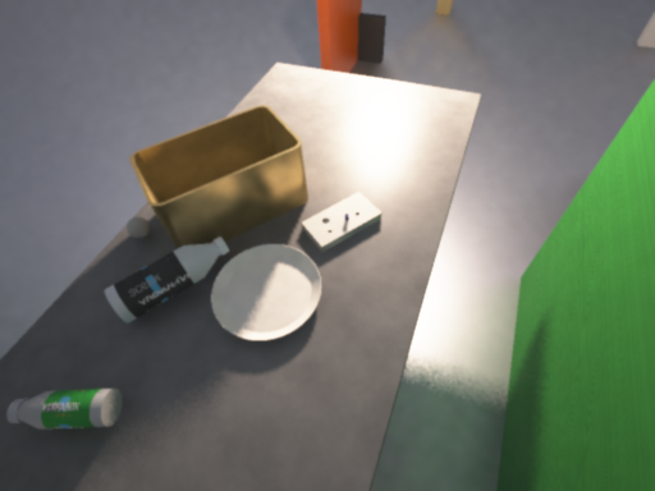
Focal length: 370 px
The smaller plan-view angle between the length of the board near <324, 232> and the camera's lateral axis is 34 degrees.
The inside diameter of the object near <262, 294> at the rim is 17.7 centimetres.
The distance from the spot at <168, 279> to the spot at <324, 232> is 27.0 centimetres.
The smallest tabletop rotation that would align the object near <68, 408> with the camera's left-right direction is 1 degree.
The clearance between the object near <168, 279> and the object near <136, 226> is 10.0 centimetres.
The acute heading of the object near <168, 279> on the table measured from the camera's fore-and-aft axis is 56 degrees.
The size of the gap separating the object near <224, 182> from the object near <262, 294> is 5.4 centimetres.
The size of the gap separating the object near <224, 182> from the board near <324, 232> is 5.0 centimetres.
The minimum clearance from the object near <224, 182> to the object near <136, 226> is 2.6 centimetres.
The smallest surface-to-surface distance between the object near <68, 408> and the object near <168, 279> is 9.9 centimetres.
